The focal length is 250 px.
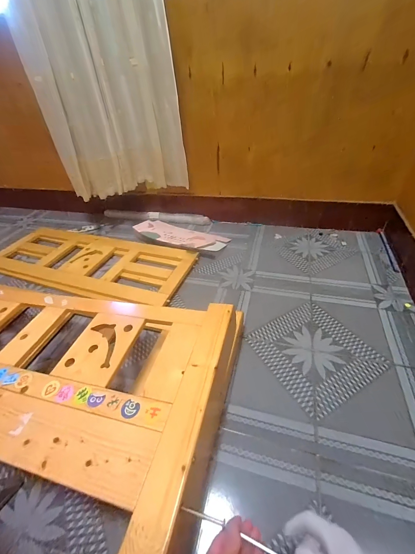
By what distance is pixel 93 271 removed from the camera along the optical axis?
3.788 ft

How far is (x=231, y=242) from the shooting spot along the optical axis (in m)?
1.306

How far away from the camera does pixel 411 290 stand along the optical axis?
37.54 inches

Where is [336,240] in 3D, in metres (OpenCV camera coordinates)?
(0.633, -0.174, 1.231)

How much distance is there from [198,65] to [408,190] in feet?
3.211

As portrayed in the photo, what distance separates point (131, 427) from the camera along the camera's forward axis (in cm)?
47.8

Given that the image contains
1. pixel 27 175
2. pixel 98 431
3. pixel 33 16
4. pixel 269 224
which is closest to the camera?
pixel 98 431

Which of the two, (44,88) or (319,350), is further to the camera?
(44,88)

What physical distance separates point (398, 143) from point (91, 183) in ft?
4.600

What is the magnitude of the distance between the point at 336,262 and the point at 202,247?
2.037ft

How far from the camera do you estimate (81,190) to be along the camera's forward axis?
129.3 centimetres

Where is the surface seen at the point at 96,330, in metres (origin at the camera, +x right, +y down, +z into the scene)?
(-0.312, 0.150, 0.697)

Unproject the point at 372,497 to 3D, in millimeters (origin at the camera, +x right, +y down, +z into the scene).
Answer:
(354, 475, 529)

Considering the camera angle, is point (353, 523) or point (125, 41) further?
point (125, 41)

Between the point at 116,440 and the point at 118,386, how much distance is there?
0.977 ft

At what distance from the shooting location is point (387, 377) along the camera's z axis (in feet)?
2.354

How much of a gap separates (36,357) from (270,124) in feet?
4.313

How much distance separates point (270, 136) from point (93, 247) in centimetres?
101.3

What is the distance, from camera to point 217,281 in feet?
3.535

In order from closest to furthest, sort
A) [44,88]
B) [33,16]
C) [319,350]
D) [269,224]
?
1. [319,350]
2. [33,16]
3. [44,88]
4. [269,224]

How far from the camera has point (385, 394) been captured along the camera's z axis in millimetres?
684

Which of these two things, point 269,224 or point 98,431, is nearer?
point 98,431

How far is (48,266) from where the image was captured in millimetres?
1176
